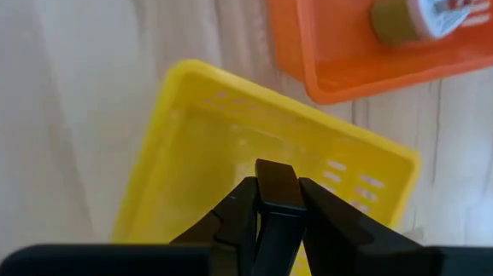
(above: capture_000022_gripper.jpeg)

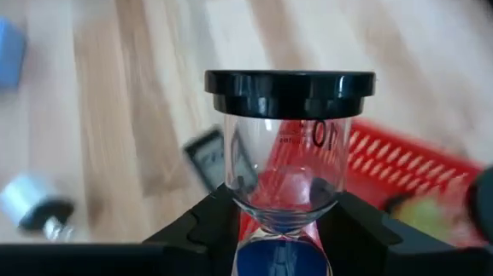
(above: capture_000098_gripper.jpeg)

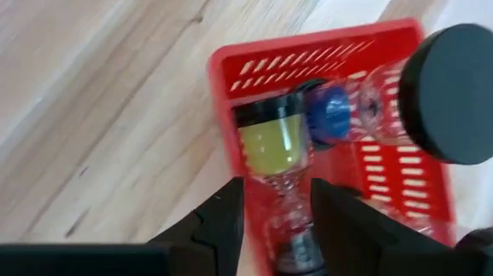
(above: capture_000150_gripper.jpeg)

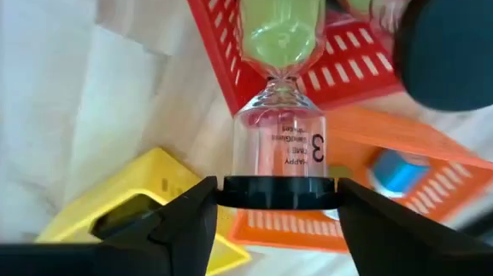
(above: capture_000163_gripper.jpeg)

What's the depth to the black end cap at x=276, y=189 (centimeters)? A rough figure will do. 8
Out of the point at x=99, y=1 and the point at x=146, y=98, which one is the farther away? point at x=146, y=98
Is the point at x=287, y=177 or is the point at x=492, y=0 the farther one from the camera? point at x=287, y=177
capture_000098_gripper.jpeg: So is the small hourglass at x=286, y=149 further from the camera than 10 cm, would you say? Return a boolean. false
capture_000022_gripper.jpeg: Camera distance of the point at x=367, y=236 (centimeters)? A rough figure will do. 6
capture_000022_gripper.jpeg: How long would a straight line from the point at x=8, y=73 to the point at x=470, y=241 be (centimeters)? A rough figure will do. 33
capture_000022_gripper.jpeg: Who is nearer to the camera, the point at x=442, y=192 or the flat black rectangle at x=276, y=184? flat black rectangle at x=276, y=184
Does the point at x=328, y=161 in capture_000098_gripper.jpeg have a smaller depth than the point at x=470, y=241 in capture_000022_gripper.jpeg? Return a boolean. true
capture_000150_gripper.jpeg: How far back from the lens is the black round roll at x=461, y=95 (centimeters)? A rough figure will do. 9
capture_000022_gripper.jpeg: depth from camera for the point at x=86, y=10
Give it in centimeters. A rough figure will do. 12
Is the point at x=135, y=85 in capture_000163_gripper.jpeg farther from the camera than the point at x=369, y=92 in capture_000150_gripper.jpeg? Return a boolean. true
